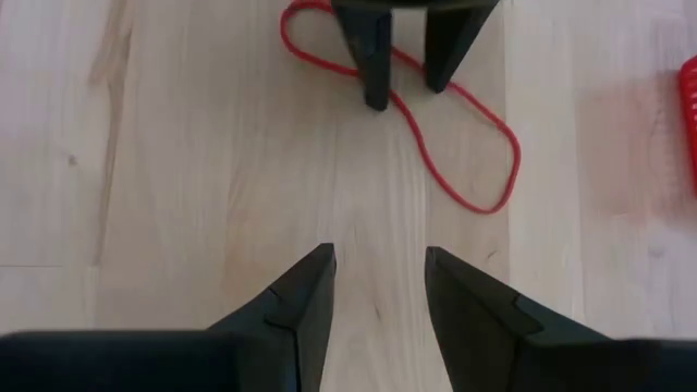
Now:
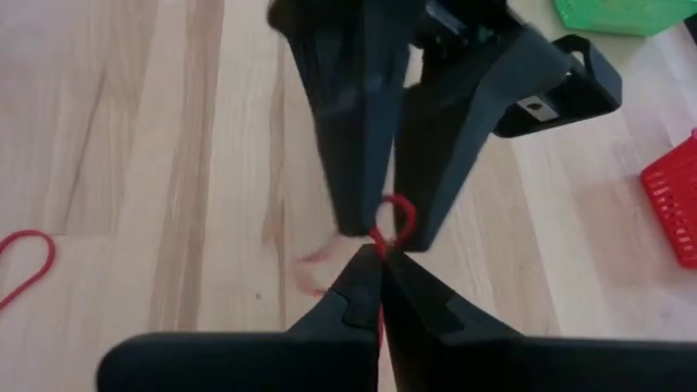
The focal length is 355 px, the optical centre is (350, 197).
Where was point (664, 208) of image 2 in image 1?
[695, 118]
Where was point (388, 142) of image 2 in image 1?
moved
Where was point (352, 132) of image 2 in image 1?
moved
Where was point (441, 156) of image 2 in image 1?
moved
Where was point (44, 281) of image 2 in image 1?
out of view
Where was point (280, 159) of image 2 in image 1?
out of view
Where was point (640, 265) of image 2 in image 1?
[642, 188]
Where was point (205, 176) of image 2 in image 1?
out of view
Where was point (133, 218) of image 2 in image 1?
out of view
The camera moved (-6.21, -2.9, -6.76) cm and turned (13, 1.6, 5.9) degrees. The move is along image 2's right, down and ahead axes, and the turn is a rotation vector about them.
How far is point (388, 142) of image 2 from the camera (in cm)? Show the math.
Match in image 1: it moved, so can't triangulate
Depth by eye: about 9.3 cm
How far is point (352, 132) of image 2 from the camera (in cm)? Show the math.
Match in image 1: it moved, so can't triangulate
Depth by eye: about 9.3 cm
